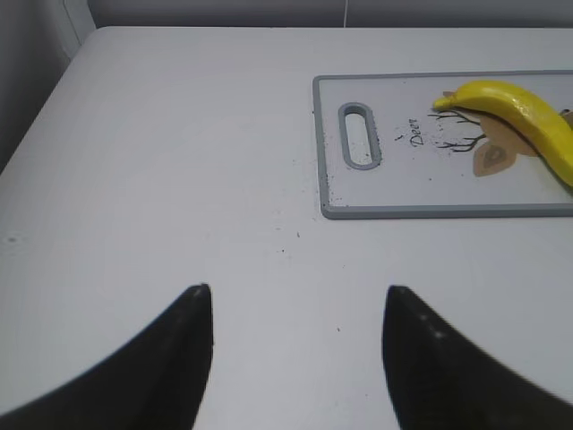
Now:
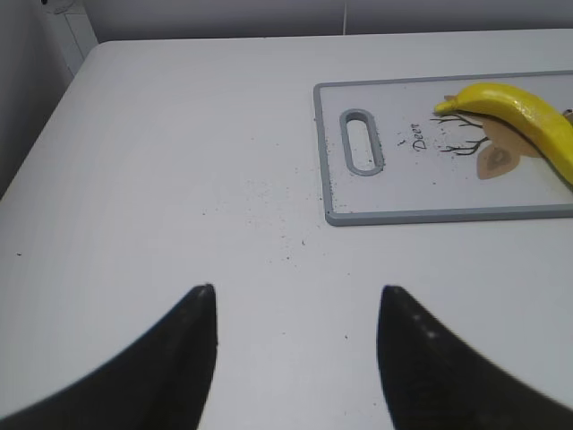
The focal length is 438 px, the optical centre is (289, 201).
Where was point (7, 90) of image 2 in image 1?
[2, 73]
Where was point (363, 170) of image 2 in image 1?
[359, 164]
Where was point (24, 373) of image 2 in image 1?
[16, 358]
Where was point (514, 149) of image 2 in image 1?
[511, 147]
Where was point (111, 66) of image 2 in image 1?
[108, 52]
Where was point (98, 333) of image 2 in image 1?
[91, 321]
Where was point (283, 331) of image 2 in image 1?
[276, 323]
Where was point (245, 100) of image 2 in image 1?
[244, 91]
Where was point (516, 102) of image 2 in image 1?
[514, 100]
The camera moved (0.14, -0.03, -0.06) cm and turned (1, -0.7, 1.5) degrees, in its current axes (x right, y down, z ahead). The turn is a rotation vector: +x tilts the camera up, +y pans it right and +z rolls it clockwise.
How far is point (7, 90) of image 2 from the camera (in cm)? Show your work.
Match in image 1: (2, 73)
Lens distortion: small
With the camera's turn undone = (2, 73) rotated by (-1, 0.7, -1.5) degrees = (8, 90)
Parallax in x = 8 - 7 = 1 px, too small to triangulate
Depth ≈ 55.7 cm
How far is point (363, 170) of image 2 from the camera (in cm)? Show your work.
Match in image 1: (359, 164)
Lens distortion: small
With the camera's turn undone = (359, 164) rotated by (-1, 0.7, -1.5) degrees = (364, 170)
Parallax in x = 364 - 363 = 1 px, too small to triangulate
Depth ≈ 47.0 cm
